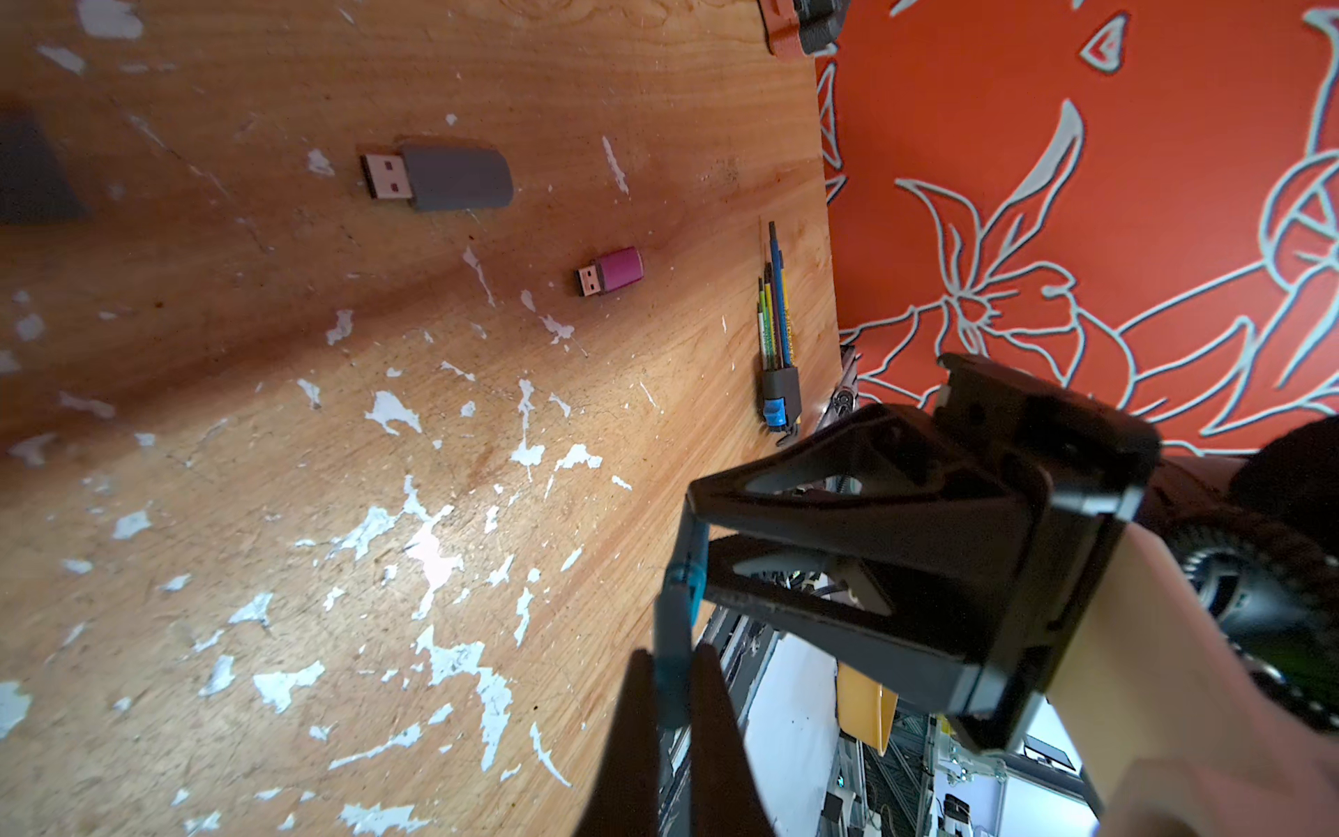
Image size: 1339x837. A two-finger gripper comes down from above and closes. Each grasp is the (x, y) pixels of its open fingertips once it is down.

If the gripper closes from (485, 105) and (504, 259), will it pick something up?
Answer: Yes

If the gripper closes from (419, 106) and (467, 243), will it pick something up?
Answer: Yes

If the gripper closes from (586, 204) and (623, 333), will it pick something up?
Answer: Yes

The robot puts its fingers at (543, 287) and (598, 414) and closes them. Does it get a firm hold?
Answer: No

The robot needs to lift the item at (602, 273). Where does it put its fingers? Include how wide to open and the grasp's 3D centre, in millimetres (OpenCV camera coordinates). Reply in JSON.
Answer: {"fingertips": [[596, 232], [616, 312]], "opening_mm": 38, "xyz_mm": [-35, -62, 235]}

